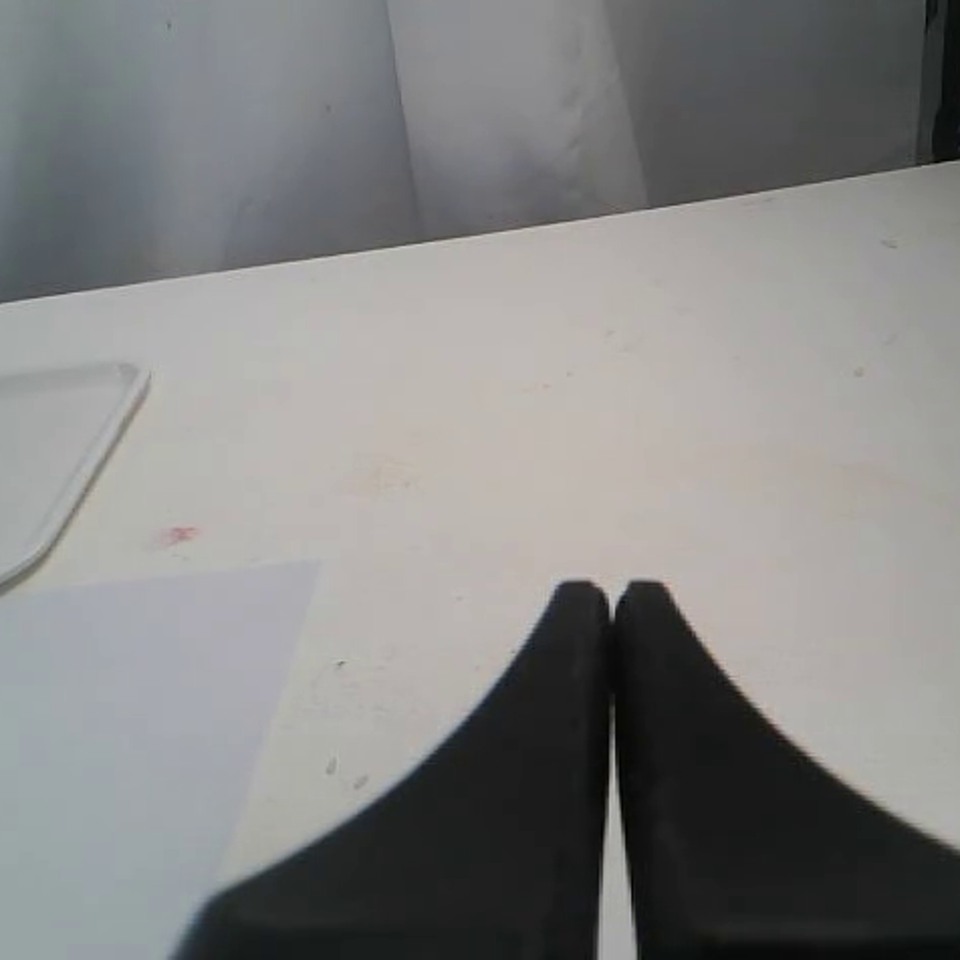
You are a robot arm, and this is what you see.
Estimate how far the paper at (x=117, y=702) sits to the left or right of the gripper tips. Left 17.1 centimetres.
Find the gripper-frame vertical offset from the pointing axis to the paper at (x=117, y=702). Down 14.2 centimetres.
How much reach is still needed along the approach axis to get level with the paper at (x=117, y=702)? ~20.4 centimetres.
